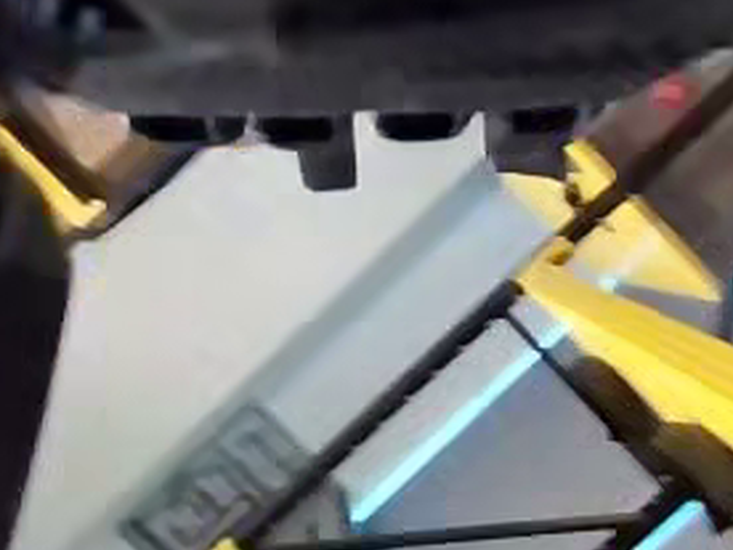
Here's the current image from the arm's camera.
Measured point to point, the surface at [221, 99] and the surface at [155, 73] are 0.7 cm apart.
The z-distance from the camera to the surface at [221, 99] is 6.9 cm.
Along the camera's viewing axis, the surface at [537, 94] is 7.1 cm out.
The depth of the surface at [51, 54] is 5.8 cm.
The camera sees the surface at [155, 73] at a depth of 6.4 cm.
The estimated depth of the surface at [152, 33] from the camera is 5.7 cm.
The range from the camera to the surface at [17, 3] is 5.2 cm.
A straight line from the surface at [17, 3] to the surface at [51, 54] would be 0.6 cm long.
